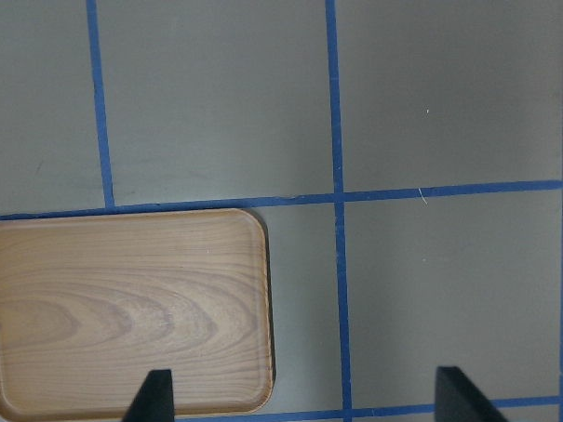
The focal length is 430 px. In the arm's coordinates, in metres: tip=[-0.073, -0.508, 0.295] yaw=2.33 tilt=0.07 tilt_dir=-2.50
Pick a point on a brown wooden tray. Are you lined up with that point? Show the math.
Brown wooden tray: at (92, 302)
Where the gripper would land: (279, 264)
Gap right in the image ≈ -0.203 m
Gap up in the image ≈ -0.036 m
Image right, in the arm's axes = (cos(yaw), sin(yaw)) = (cos(2.33), sin(2.33)) = (-0.688, 0.725)
Image up, in the arm's axes = (-sin(yaw), cos(yaw)) = (-0.725, -0.688)
Move = gap right × image right + gap up × image up = -0.203 × (-0.688, 0.725) + (-0.036) × (-0.725, -0.688) = (0.166, -0.122) m
Goal = tip + move = (-0.073, -0.508) + (0.166, -0.122) = (0.093, -0.630) m
Length of the move = √(0.166² + (-0.122)²) = 0.206 m
Lined up (within 0.02 m)? 0.206 ≥ 0.02, so no
